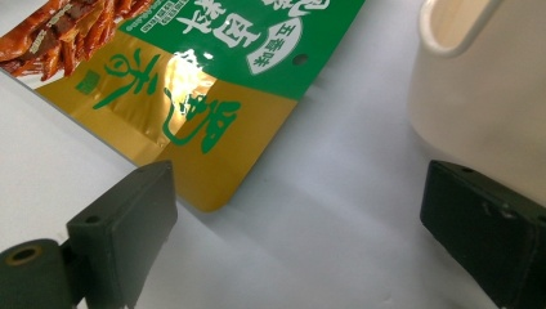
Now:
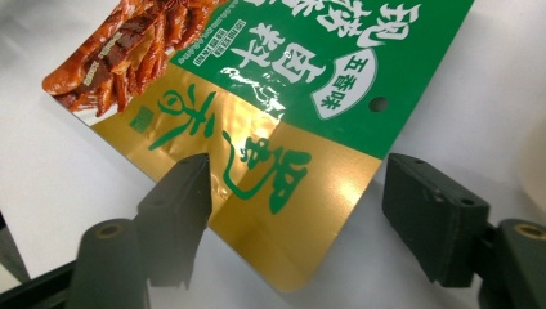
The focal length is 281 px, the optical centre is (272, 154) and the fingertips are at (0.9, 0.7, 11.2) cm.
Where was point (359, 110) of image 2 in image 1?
[284, 65]
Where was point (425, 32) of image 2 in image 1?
[341, 3]
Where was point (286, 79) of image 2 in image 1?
[225, 44]
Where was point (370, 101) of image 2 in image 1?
[293, 57]
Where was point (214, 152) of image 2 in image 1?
[155, 107]
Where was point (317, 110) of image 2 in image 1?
[250, 67]
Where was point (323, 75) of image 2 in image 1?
[258, 40]
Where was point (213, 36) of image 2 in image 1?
[161, 7]
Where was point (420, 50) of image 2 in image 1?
[336, 17]
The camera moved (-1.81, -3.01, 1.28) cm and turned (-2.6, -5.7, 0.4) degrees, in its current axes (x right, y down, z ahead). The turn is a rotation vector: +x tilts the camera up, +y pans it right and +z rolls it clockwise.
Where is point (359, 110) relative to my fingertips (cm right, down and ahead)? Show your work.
In image 1: (284, 65)
Lens distortion: small
Without the rotation = (284, 65) rotated by (2.6, 5.7, -0.4) degrees = (312, 50)
Shift in y = 50 - 110 = -60 px
Pixels from centre = 50 - 154 = -104 px
Depth = (focal length * move down - pixels from centre * move ahead) / shift = (281 * (-3.01) - (-104) * 1.28) / (-60) = (-845.81 - (-133.12)) / (-60) = -712.69 / (-60) = 11.9 cm
Right of the camera = (x - centre x) * depth / focal length = (359 - 272) * 11.9 / 281 = 3.7 cm
Down from the camera = (y - centre y) * depth / focal length = (110 - 154) * 11.9 / 281 = -1.9 cm
Offset = (right, down, depth) - fingertips = (3.7, -1.9, 11.9) - (0.9, 0.7, 11.2) = (2.8, -2.6, 0.7) cm
Would the fingertips close on that exact spot? no
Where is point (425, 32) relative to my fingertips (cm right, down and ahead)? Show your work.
In image 1: (341, 3)
Lens distortion: small
Without the rotation = (341, 3) rotated by (2.6, 5.7, -0.4) degrees = (373, -19)
Shift in x = 373 - 425 = -52 px
Pixels from centre = 373 - 272 = 101 px
Depth = (focal length * move right - pixels from centre * move ahead) / shift = (281 * (-1.81) - 101 * 1.28) / (-52) = (-508.61 - 129.28) / (-52) = -637.89 / (-52) = 12.3 cm
Right of the camera = (x - centre x) * depth / focal length = (425 - 272) * 12.3 / 281 = 6.7 cm
Down from the camera = (y - centre y) * depth / focal length = (32 - 154) * 12.3 / 281 = -5.3 cm
Offset = (right, down, depth) - fingertips = (6.7, -5.3, 12.3) - (0.9, 0.7, 11.2) = (5.8, -6.0, 1.1) cm
Would the fingertips close on that exact spot? no
